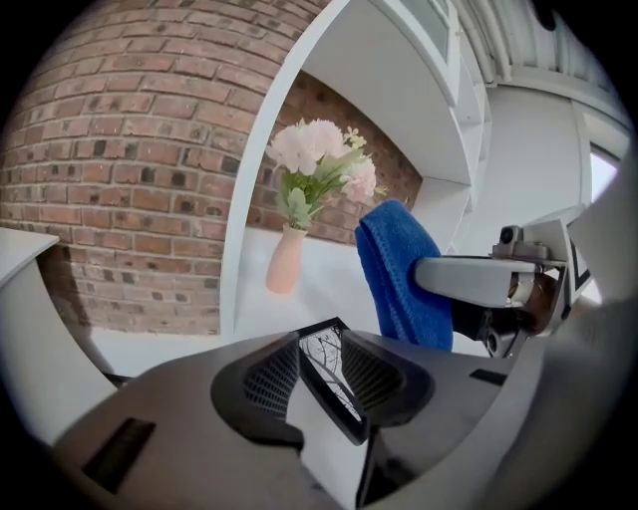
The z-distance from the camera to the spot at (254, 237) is 349mm.
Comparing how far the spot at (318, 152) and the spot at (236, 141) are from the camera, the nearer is the spot at (318, 152).
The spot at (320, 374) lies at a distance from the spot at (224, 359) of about 128mm.
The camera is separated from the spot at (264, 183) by 376mm.
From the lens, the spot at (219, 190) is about 328mm away.
